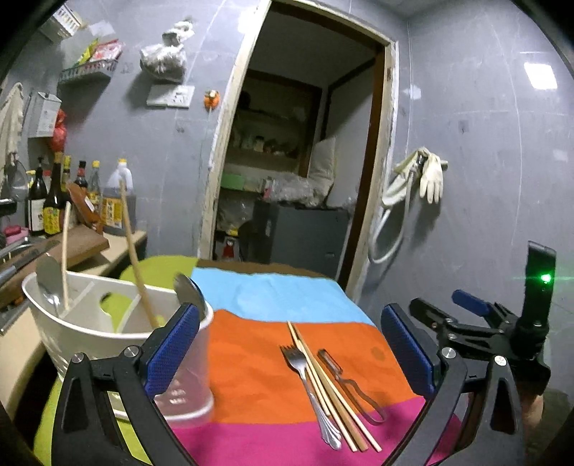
**the metal peeler at pixel (350, 385) or the steel fork at pixel (323, 424) nearer to camera
Answer in a sentence.**
The closer one is the steel fork.

**Is the open doorway at pixel (305, 161) in front of the hose at pixel (408, 206), as seen from the camera? Yes or no?**
No

**what is distance of the spot at pixel (233, 151) to the camera
Tell me briefly.**
Roughly 1881 mm.

**Where along the depth axis is the spot at pixel (402, 245), counting from the camera? Tell me briefly.**
Around 925 mm.

**What's the distance between the open doorway at pixel (305, 161) and the hose at pixel (408, 206)? Tell me briefly.**
Somewhere around 1383 mm.

**what is distance of the spot at pixel (161, 285) to the camera
Tell me briefly.**
Close to 366 mm.

**Can you see whether the spot at pixel (258, 143) or the spot at pixel (358, 388) is farther from the camera? Answer in a sentence.**
It's the spot at pixel (258, 143).

**Which of the spot at pixel (266, 160) or the spot at pixel (219, 417) is the shorter distance from the camera? Answer in a sentence.**
The nearer one is the spot at pixel (219, 417).

